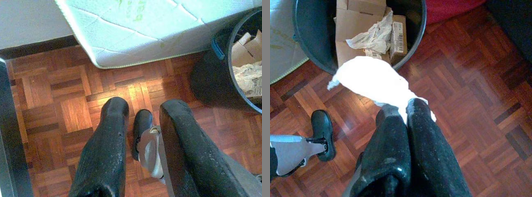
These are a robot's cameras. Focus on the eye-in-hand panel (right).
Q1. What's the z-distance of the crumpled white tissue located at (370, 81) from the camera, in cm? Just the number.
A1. 7.9

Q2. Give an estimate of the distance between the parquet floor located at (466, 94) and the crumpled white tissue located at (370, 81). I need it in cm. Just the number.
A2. 63.4

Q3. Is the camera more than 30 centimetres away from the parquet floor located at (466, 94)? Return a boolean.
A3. true

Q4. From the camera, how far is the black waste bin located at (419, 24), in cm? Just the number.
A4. 39.0

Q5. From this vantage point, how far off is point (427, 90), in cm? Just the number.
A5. 64.7

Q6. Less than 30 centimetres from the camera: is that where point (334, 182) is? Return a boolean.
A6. false

